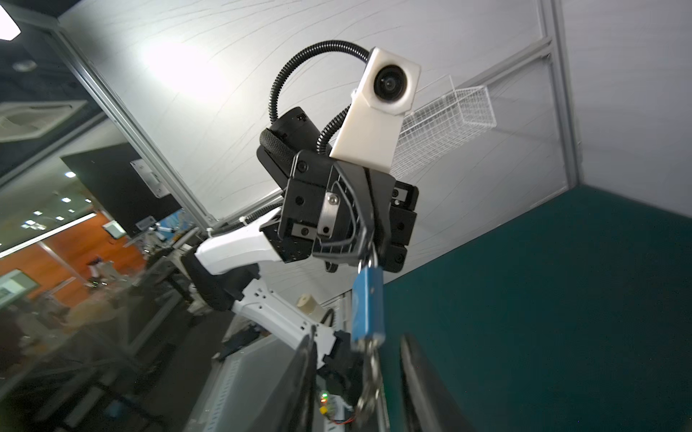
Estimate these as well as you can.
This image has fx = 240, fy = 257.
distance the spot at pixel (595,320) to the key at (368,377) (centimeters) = 56.4
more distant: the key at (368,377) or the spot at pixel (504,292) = spot at pixel (504,292)
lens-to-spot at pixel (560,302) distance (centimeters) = 48.8
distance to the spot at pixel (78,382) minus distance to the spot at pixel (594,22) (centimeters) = 117.1
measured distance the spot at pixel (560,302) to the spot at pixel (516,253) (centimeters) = 16.3
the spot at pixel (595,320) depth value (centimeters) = 43.6
